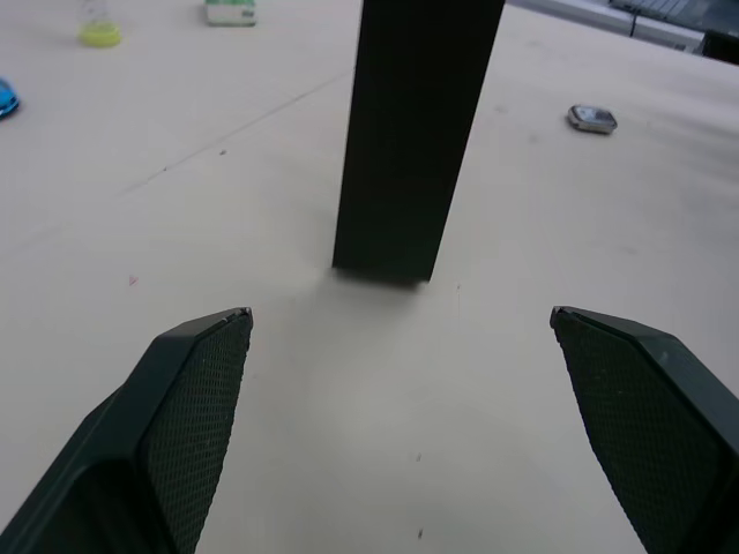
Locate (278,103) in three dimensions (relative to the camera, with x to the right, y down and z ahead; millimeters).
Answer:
(-76, -150, 388)

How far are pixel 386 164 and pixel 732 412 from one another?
16.0cm

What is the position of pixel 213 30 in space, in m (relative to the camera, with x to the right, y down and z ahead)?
(-0.170, -0.272, 0.495)

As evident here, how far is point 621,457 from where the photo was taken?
0.251 feet

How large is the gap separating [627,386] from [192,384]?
2.78 inches

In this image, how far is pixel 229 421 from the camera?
0.088 meters

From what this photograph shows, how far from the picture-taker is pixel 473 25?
0.159 meters

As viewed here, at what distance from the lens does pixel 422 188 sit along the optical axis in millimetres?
206

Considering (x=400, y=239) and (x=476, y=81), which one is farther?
(x=400, y=239)

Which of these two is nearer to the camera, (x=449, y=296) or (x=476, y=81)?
(x=476, y=81)

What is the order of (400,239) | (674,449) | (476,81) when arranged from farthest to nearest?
(400,239) → (476,81) → (674,449)

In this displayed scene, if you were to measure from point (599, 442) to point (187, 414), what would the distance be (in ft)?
0.239

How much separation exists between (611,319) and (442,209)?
0.130 m

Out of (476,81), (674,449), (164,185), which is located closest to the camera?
(674,449)

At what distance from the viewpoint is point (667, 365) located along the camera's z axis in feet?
0.226

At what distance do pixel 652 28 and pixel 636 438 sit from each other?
107.6cm

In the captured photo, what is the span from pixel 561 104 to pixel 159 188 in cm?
38.4

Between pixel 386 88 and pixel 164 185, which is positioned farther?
pixel 164 185

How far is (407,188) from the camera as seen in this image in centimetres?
20.7

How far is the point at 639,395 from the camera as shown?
0.236ft

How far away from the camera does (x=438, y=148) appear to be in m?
0.192

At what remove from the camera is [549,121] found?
423mm

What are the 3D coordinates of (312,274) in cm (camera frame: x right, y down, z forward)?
(-3.1, -0.2, 25.3)
